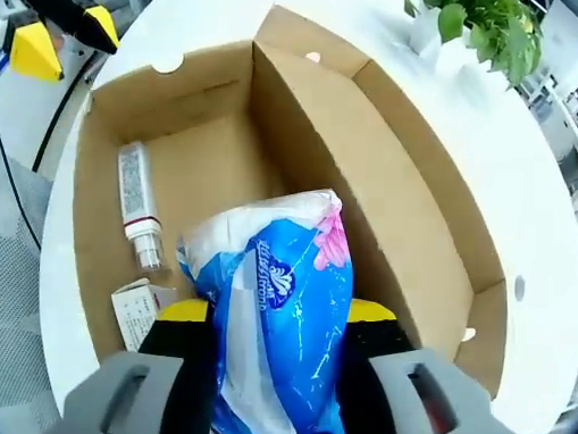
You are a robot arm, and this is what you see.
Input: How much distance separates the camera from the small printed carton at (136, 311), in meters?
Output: Roughly 0.107 m from the viewpoint.
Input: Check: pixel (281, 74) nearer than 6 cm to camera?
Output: No.
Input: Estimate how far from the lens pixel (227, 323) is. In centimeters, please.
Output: That's 7.7 cm.
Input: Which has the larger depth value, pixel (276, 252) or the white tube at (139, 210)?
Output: Farther: the white tube at (139, 210)
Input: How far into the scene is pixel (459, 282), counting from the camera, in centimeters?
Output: Pixel (459, 282) sits about 16.7 cm away.
